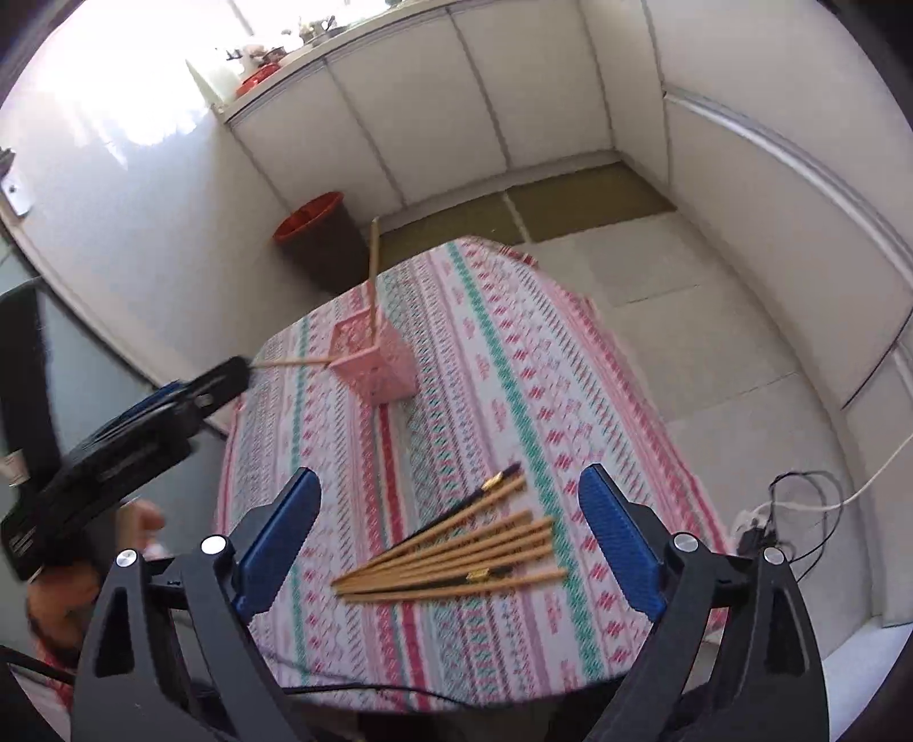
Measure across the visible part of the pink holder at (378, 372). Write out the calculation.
True size ≈ 13.0 cm
Edges: (337, 322), (408, 396)
Size in pixels = √((408 − 337)² + (396 − 322)²) = 103 px
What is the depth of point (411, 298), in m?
0.545
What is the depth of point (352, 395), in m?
0.485
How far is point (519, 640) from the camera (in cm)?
24.4
